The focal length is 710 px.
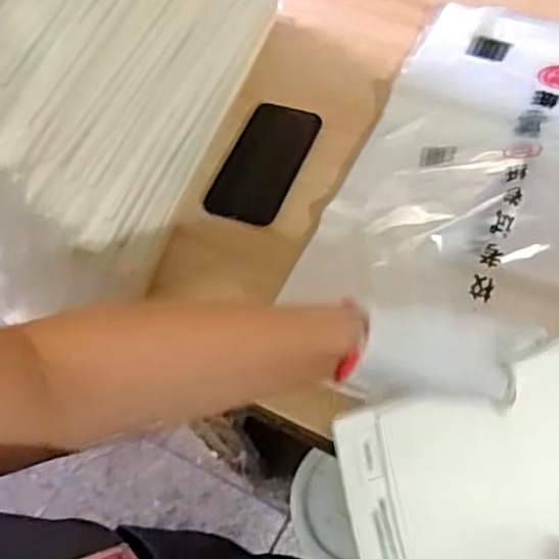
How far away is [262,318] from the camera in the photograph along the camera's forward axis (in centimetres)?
43.3

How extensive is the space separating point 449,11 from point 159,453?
3.414 feet

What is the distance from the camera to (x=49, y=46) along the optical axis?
1.597ft

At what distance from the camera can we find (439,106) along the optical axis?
74.2 cm

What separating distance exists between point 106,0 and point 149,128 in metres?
0.132

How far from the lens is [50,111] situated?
50.3 centimetres

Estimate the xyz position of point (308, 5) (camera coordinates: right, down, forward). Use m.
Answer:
(0.037, -0.333, 0.872)

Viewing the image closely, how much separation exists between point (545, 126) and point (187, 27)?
1.137 feet

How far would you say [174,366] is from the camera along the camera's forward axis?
1.416 ft

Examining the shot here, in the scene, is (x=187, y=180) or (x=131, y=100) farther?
(x=187, y=180)

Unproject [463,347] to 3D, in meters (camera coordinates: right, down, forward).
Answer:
(0.111, 0.041, 0.419)

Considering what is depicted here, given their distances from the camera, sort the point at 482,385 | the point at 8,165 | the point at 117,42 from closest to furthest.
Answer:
1. the point at 482,385
2. the point at 8,165
3. the point at 117,42

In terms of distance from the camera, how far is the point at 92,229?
61.1cm

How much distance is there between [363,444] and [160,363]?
0.133 metres

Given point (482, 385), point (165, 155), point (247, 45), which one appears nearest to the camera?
point (482, 385)

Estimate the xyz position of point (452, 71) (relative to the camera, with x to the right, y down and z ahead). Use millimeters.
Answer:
(191, -229, 768)

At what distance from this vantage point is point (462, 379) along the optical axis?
0.413 metres

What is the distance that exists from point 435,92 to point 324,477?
66.2 centimetres

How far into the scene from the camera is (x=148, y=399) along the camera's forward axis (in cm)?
43.3

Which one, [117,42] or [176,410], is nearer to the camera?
[176,410]

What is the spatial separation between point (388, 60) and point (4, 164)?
47.8 cm

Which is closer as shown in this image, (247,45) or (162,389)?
(162,389)

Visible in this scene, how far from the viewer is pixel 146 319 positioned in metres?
0.430
